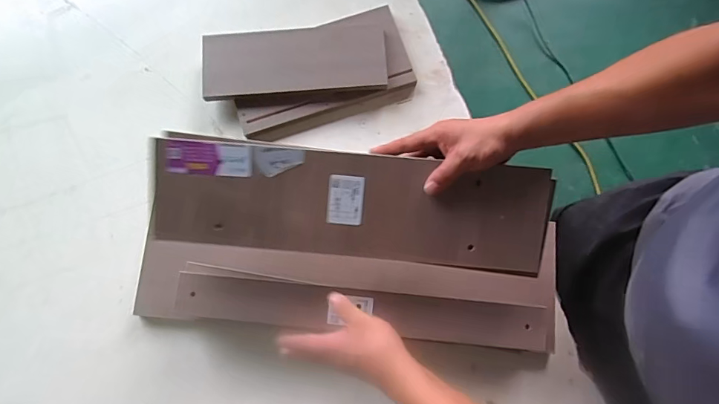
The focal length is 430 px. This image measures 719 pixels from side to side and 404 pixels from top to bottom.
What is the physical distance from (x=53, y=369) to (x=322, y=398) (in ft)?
1.409

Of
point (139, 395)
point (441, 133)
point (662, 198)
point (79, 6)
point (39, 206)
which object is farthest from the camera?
point (79, 6)

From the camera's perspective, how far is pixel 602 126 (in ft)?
1.583

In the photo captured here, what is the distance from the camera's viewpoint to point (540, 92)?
6.184ft

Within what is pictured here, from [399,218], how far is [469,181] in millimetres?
101

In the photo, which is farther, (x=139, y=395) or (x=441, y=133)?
(x=139, y=395)

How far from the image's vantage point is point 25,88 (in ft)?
2.659

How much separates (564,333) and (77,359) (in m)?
0.762

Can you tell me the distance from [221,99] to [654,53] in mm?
616

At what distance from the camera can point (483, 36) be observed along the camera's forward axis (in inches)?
76.70

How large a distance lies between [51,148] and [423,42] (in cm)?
68.9

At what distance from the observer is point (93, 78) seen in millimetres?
796

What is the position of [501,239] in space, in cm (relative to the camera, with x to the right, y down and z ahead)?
(18.1, 4.8, 54.9)

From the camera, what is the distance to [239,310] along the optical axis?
62.2cm

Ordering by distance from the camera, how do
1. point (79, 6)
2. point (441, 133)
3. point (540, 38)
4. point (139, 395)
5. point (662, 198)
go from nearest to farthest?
1. point (441, 133)
2. point (662, 198)
3. point (139, 395)
4. point (79, 6)
5. point (540, 38)

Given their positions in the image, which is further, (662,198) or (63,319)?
(63,319)

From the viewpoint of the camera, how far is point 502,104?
179.9 centimetres

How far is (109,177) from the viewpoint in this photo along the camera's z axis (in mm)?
743

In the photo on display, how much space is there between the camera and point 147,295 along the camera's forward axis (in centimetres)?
68.6

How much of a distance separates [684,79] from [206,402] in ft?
2.423

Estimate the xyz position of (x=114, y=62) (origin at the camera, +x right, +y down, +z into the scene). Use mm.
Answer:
(-457, -261, 805)

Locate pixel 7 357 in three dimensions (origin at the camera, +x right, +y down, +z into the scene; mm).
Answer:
(-563, 249, 692)

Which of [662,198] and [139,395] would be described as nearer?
[662,198]
